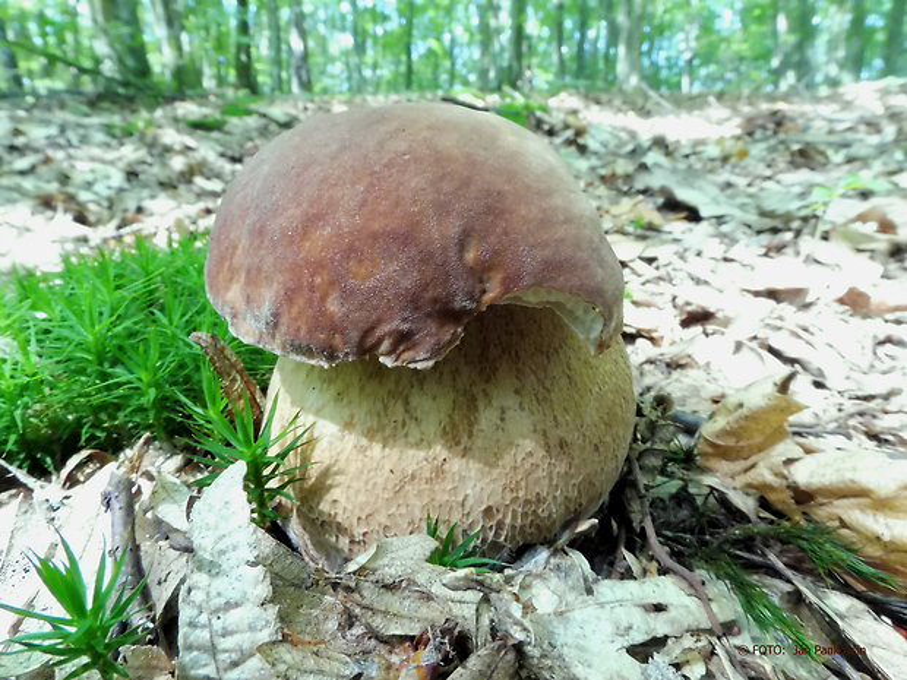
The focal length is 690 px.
When you look at this picture and think about how far things are from the camera, which would you say is nearer, the mushroom stem @ x=461, y=435 or the brown mushroom cap @ x=404, y=236?
a: the mushroom stem
b: the brown mushroom cap
b
How far does the camera sit from the twig @ x=667, y=557?
a: 162mm
b: 263mm
c: 426mm
a
Tell me how far into the scene the small stick @ x=125, y=541 sits, measured from the camera.
a: 148mm
b: 47mm
c: 83mm
d: 26mm
a
What distance is point x=161, y=584 from the camera at?
a: 297mm
b: 144mm
b
Quick one: point x=770, y=483 or point x=449, y=209, which is farther out from the camera?
a: point x=770, y=483
b: point x=449, y=209
a
